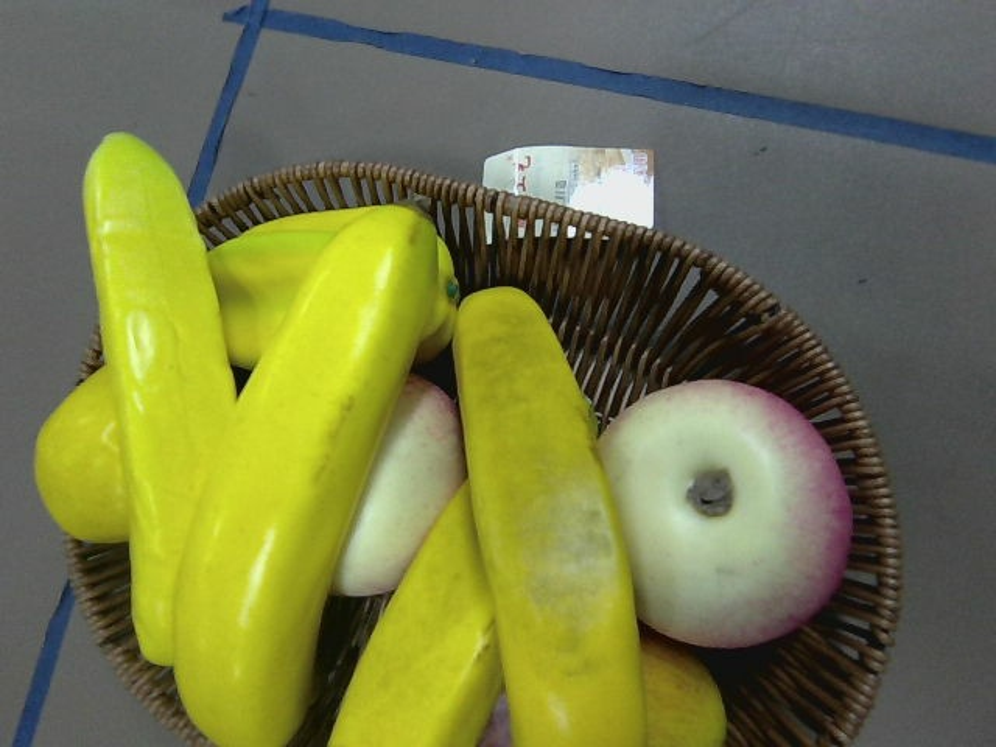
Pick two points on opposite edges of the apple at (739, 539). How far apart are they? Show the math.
Actual size ≈ 7.7 cm
Edge pixels: (700, 380), (764, 641)
Apparent size = √((764 − 700)² + (641 − 380)²) = 269 px
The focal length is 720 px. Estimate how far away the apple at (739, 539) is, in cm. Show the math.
Depth = focal length × actual size / apparent size = 720 × 7.7 / 269 = 20.6 cm
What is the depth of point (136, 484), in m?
0.212
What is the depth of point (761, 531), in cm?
19.3
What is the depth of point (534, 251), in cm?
27.0
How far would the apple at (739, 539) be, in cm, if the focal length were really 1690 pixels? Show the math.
Depth = focal length × actual size / apparent size = 1690 × 7.7 / 269 = 48.4 cm
